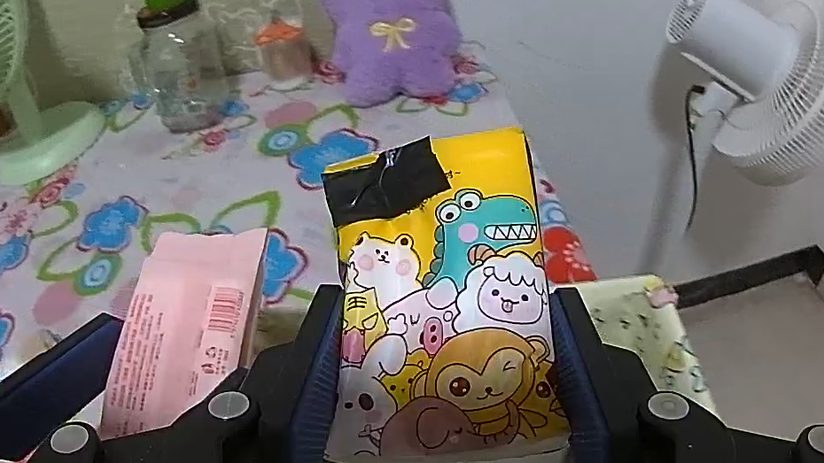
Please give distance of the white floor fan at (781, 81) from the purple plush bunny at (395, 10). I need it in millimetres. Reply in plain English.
Just about 462 mm.

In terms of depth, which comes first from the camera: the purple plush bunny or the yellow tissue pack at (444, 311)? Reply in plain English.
The yellow tissue pack is closer to the camera.

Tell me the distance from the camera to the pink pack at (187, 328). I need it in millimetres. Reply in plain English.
Close to 125 mm.

